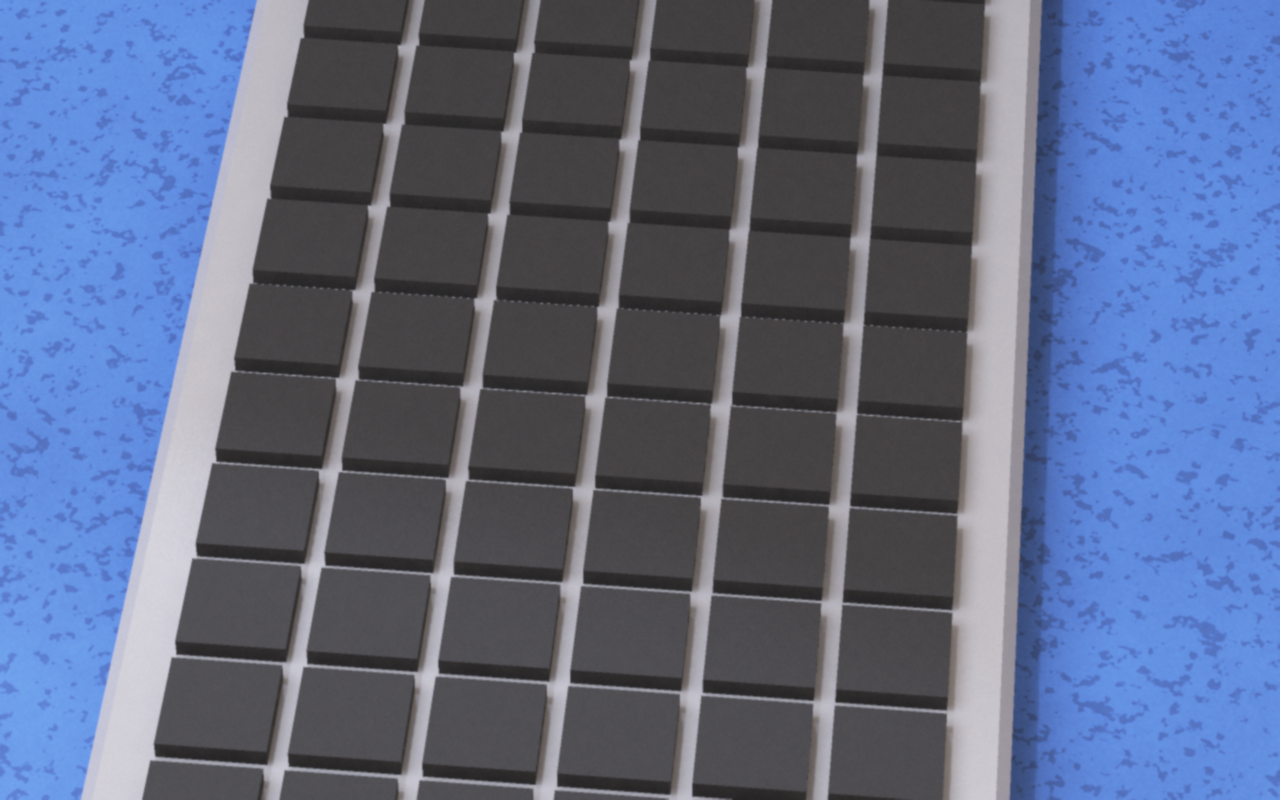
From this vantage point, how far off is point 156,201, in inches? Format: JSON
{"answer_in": 29.1}
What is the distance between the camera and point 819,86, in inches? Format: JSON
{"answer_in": 28.9}
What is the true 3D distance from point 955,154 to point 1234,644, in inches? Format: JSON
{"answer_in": 3.9}
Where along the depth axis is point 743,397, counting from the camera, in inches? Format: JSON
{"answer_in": 27.1}
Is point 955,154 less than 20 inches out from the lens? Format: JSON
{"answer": false}
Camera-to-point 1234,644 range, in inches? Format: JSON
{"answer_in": 26.6}
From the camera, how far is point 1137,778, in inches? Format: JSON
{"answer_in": 25.9}
